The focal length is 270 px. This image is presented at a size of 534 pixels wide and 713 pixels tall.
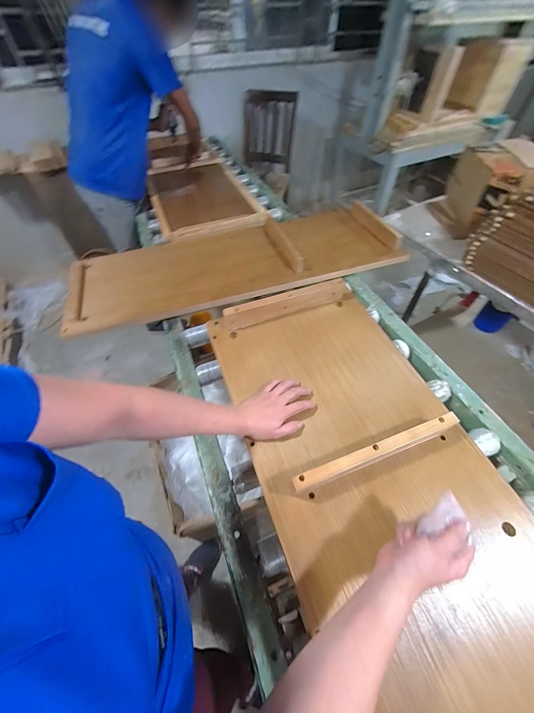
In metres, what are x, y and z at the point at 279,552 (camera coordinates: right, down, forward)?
(0.022, 0.365, 0.517)

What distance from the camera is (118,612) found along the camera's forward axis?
227 mm

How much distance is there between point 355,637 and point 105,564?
261 mm

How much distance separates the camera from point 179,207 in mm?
1269

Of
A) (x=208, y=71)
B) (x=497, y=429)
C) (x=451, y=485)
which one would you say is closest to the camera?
(x=451, y=485)

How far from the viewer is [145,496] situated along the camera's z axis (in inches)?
46.73

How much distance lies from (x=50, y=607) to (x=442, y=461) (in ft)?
1.809

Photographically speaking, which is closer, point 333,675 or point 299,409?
point 333,675

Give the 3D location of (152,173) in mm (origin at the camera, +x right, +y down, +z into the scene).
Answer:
(-633, -1007, 1497)

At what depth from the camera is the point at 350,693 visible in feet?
0.845

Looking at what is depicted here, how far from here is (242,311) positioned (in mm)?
636

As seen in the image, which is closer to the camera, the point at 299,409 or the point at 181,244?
the point at 299,409

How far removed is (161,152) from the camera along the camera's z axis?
1.556 m

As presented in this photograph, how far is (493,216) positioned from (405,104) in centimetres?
155.2

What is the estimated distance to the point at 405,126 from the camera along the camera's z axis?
1.875m

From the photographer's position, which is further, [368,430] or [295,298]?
[295,298]

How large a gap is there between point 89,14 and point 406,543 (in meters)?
1.527

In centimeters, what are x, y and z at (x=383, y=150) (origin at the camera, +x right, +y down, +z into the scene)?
(82.5, -147.2, 194.4)

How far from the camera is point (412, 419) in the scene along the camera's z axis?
539 millimetres

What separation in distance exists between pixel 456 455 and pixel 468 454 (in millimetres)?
25

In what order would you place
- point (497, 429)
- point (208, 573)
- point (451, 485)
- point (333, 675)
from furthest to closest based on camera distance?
point (208, 573) → point (497, 429) → point (451, 485) → point (333, 675)

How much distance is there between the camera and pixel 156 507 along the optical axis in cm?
116.1

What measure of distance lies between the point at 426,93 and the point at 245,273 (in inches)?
82.20
